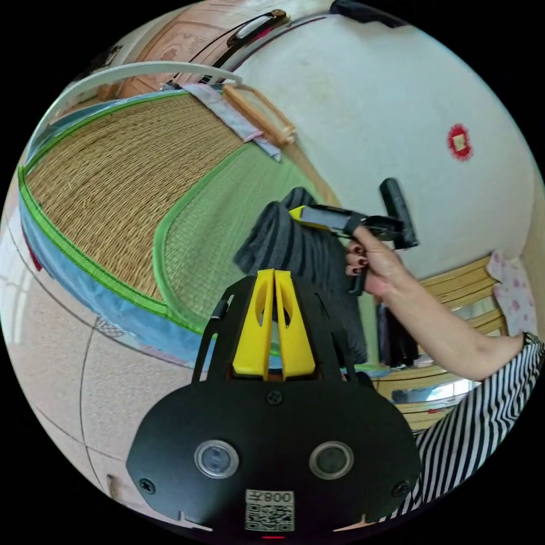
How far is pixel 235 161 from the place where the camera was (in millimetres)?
290

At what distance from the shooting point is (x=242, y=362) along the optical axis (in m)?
0.06

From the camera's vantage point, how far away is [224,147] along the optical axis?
0.914 ft

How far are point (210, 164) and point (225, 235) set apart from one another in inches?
6.05

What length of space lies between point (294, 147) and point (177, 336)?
0.89 m

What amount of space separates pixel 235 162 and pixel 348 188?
32.34 inches

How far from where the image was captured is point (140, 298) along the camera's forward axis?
12.3cm

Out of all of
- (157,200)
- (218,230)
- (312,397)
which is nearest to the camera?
(312,397)

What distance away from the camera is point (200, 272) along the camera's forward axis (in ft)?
0.59

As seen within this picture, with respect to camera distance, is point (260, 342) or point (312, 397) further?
point (260, 342)

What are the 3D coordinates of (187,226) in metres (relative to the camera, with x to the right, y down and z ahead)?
(-0.115, -0.066, 0.181)

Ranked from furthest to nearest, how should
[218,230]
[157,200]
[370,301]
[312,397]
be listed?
[370,301] > [218,230] > [157,200] > [312,397]

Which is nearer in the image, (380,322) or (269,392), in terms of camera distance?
(269,392)

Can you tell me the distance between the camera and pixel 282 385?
5.0cm

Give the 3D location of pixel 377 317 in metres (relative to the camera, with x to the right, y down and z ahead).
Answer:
(0.693, 0.275, 0.939)

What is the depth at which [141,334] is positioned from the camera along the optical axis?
15.8cm

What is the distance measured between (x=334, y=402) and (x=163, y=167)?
30.3 cm

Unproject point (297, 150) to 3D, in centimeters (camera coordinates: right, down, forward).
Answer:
(10.7, -64.3, 65.5)

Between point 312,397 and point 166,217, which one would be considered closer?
point 312,397

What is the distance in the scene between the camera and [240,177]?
289 millimetres

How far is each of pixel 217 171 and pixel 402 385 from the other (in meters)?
2.03

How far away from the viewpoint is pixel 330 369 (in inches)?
2.36

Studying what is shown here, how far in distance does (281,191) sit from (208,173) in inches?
9.00
